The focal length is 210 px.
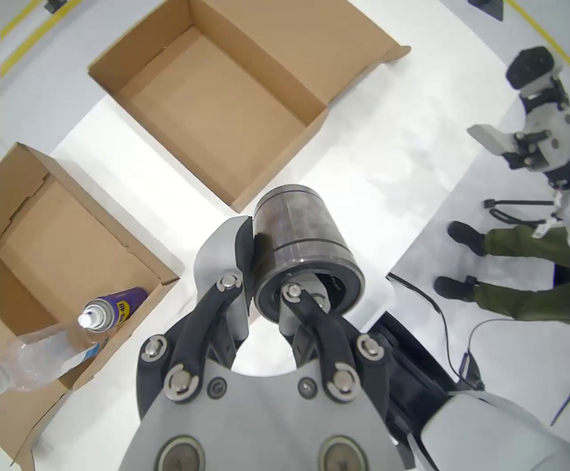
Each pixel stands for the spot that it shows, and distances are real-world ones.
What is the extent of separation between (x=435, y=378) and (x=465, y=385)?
107 millimetres

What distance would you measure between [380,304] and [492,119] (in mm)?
483

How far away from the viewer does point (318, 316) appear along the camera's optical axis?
0.084 m

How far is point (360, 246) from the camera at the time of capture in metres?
0.382

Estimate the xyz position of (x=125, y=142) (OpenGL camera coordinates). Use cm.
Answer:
(-25.4, 16.8, -36.4)

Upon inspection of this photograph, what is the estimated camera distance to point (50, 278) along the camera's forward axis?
345 mm

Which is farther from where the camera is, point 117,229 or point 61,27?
point 61,27

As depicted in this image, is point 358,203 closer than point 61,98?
Yes

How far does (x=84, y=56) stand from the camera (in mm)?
1194

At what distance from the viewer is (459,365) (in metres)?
0.749

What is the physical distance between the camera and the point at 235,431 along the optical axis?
0.166ft

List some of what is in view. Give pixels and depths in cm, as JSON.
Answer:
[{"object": "metal sleeve", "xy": [303, 250], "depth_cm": 10.6}, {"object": "cardboard box", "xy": [54, 250], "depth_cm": 34.7}, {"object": "purple spray can", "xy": [119, 304], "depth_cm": 27.8}]

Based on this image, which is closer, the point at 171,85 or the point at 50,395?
the point at 50,395

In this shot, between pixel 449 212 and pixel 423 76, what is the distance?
3.409 ft

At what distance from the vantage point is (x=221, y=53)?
14.82 inches

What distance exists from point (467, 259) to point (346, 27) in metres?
1.327

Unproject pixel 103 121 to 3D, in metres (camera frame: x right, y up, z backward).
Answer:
(-0.298, 0.208, -0.362)

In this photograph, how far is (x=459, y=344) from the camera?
77.1cm
